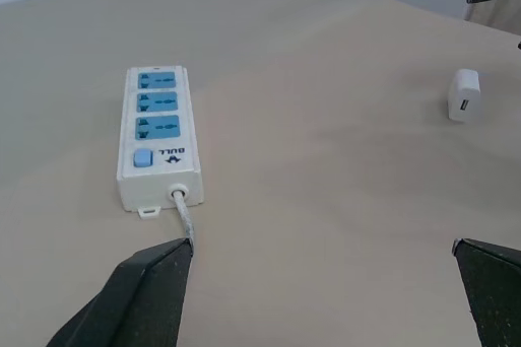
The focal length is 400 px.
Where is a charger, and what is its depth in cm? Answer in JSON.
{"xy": [464, 94], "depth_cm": 39.5}
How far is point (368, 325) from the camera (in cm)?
23.1
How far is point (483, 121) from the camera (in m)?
0.422
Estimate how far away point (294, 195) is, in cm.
31.0
